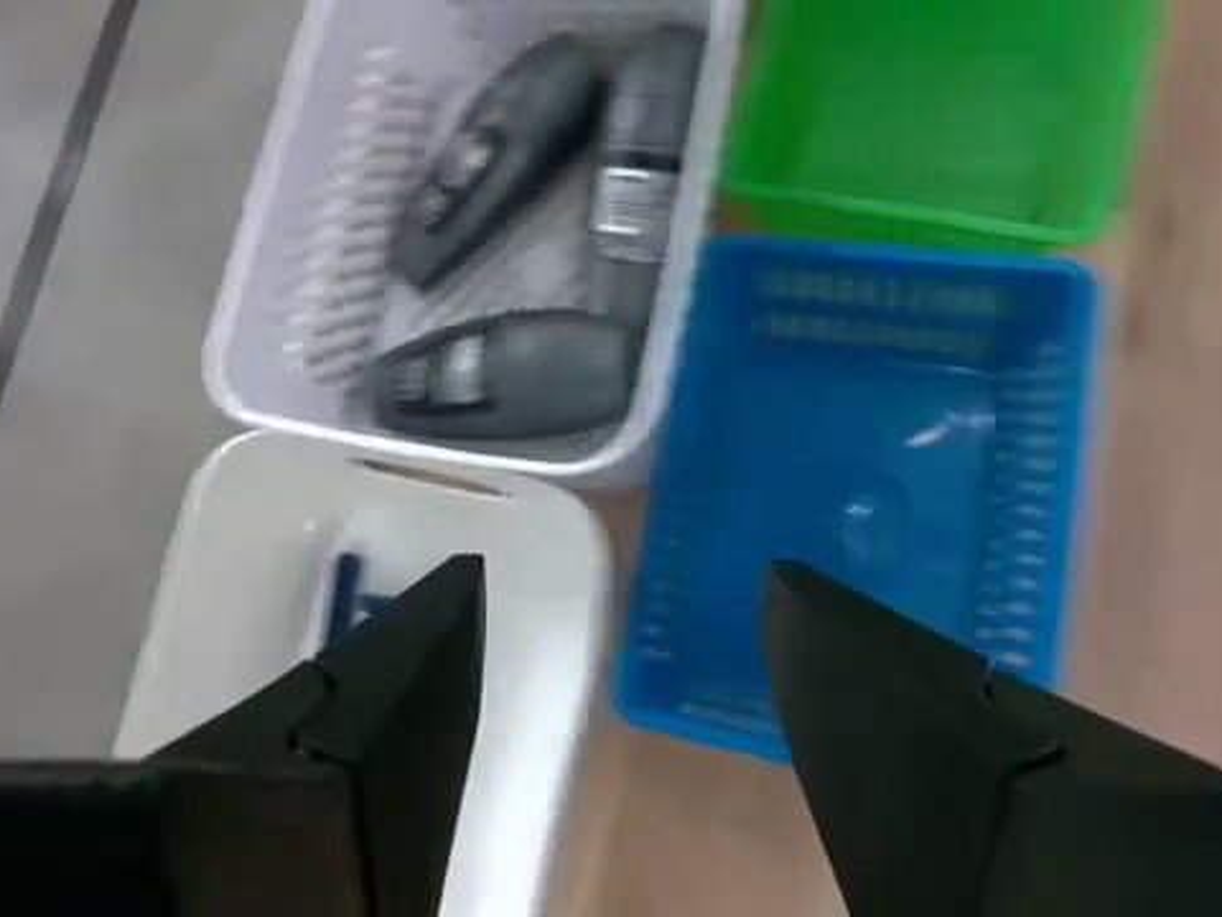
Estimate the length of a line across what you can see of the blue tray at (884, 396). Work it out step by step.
Physical span ≈ 11.1 cm
Opposite edges: (655, 480), (1072, 527)
Span in pixels = √((1072 - 655)² + (527 - 480)²) = 420 px
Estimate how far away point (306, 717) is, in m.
0.065
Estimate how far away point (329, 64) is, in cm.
29.5
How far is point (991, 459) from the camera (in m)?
0.272
